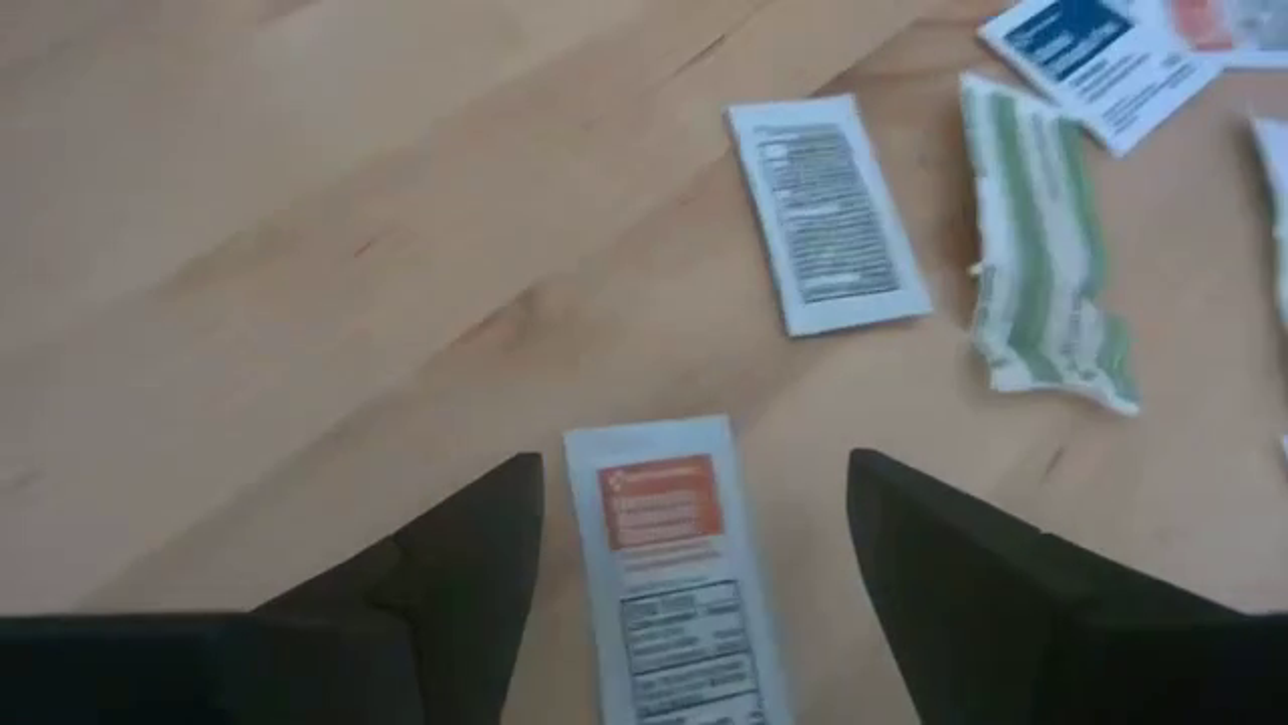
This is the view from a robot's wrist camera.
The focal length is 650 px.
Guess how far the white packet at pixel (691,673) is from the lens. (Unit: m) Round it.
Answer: 0.11
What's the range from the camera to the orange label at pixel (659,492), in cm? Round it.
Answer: 12
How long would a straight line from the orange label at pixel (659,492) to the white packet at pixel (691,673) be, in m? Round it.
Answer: 0.03
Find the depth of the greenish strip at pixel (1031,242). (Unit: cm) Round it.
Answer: 15
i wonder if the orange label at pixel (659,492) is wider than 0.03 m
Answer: no
